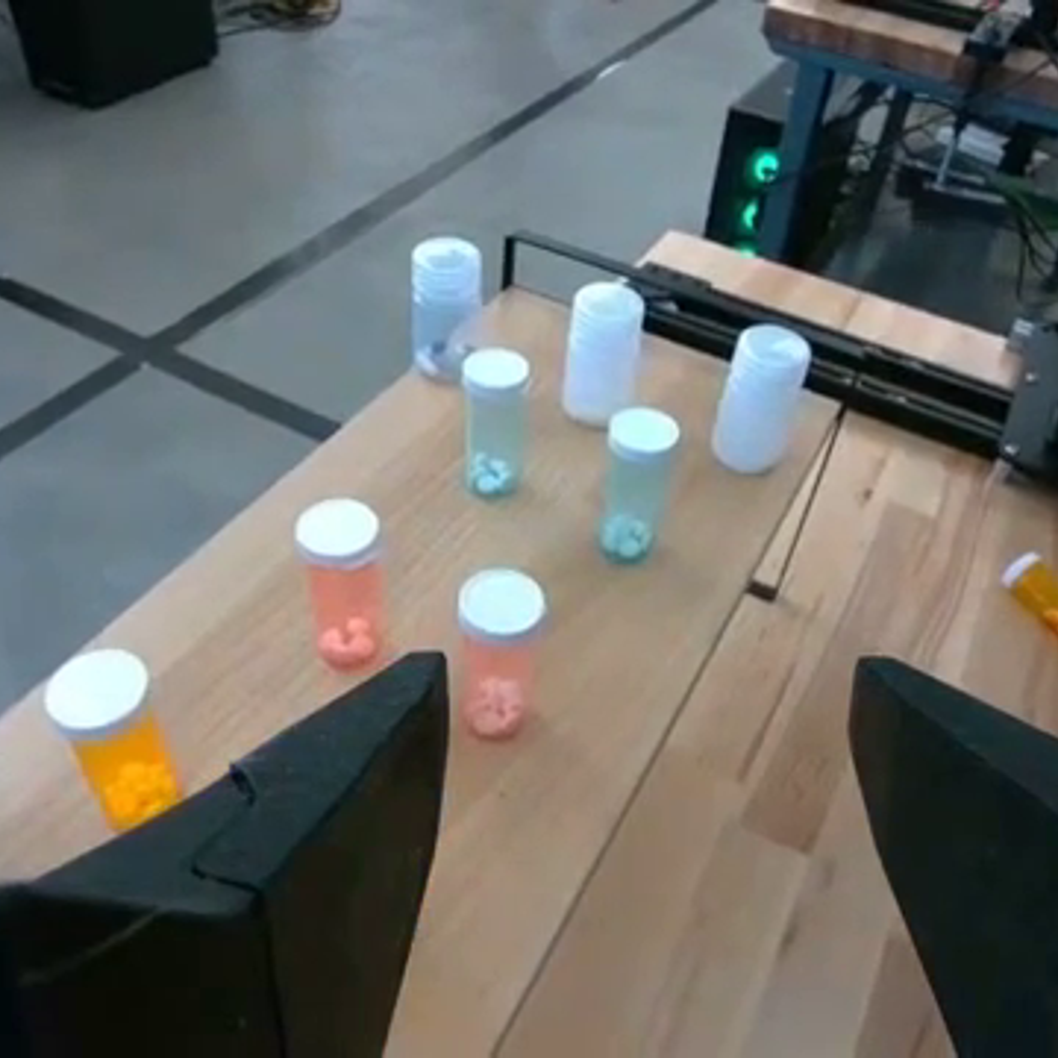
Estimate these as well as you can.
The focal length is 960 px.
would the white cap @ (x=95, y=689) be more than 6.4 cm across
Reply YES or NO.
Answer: NO
